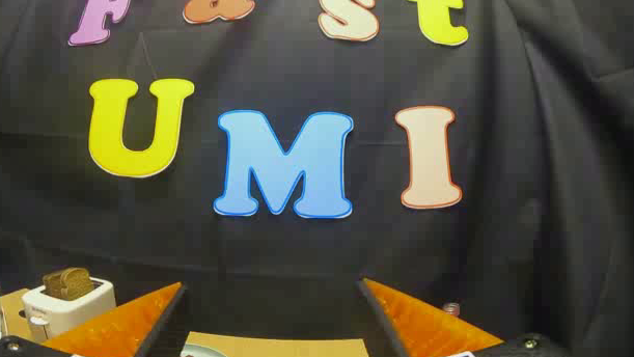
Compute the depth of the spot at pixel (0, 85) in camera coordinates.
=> Roughly 67.6 centimetres.
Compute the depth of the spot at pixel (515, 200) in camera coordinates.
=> Roughly 78.8 centimetres.
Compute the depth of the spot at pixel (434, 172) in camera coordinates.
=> Roughly 84.7 centimetres.
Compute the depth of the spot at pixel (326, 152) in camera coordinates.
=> Roughly 84.5 centimetres.
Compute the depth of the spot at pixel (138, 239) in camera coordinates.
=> Roughly 78.0 centimetres.
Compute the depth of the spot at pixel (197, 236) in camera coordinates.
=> Roughly 79.9 centimetres.
